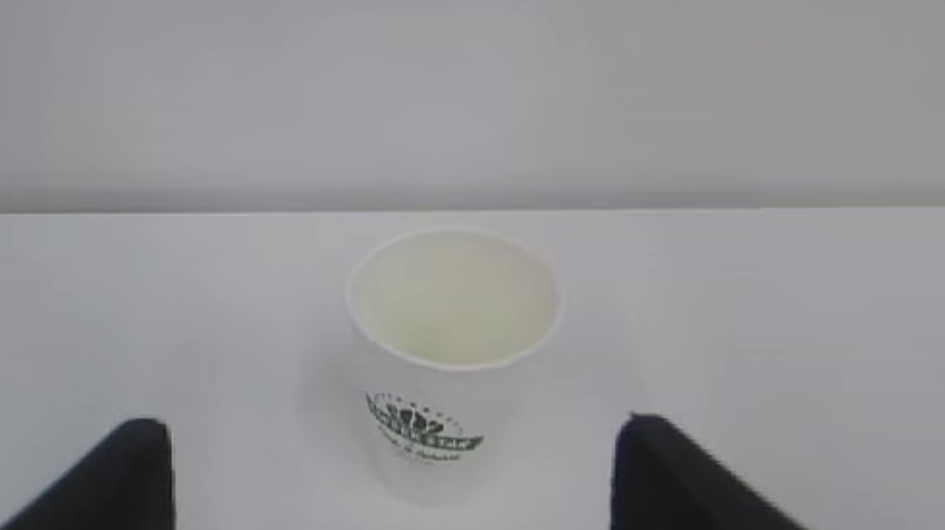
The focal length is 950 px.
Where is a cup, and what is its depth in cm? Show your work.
Position in the image: (450, 307)
Edge pixels: (454, 230), (454, 498)
Apparent size = 498 − 230 = 268 px
Physical size ≈ 12.7 cm
Distance from the camera = focal length × physical size / apparent size = 950 × 12.7 / 268 = 45.0 cm
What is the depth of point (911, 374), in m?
0.530
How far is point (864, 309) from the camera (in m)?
0.566
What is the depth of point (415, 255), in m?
0.426
